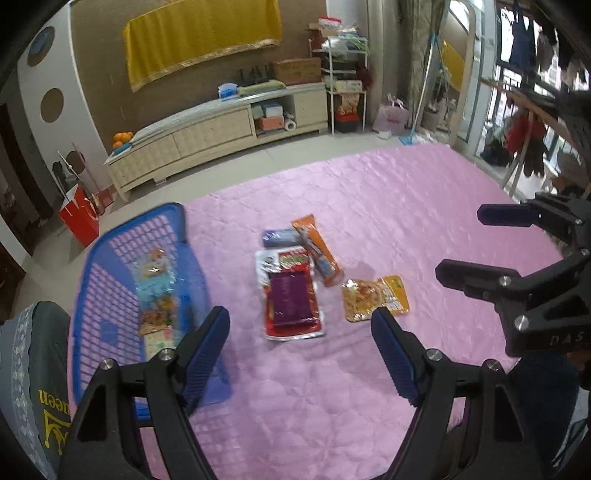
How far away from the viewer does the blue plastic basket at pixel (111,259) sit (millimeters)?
Around 262 mm.
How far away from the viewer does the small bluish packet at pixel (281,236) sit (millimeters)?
Around 357 mm.
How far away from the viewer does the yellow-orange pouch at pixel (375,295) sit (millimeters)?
Around 293 mm.
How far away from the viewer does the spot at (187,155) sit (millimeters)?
Around 1361 mm.
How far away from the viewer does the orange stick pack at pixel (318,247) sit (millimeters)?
Around 321 mm.
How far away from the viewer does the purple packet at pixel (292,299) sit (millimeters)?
Around 294 mm.
